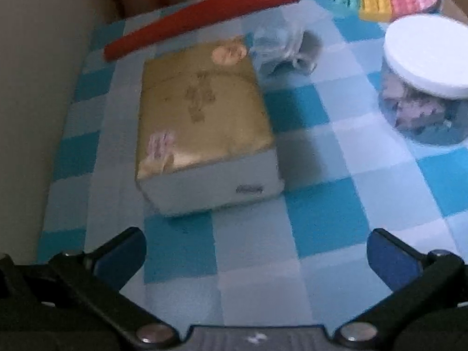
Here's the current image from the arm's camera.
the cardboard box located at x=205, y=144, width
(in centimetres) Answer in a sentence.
For the cardboard box located at x=205, y=144, the width is 9.2 cm.
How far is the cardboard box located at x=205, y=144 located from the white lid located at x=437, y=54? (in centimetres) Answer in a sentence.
Going straight from the cardboard box located at x=205, y=144 to the white lid located at x=437, y=54 covers 18.9 cm.
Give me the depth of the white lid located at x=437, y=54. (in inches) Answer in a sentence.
In this image, the depth of the white lid located at x=437, y=54 is roughly 9.3 in.
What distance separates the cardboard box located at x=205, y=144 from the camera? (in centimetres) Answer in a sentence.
Along the camera's viewing axis, the cardboard box located at x=205, y=144 is 22.3 cm out.
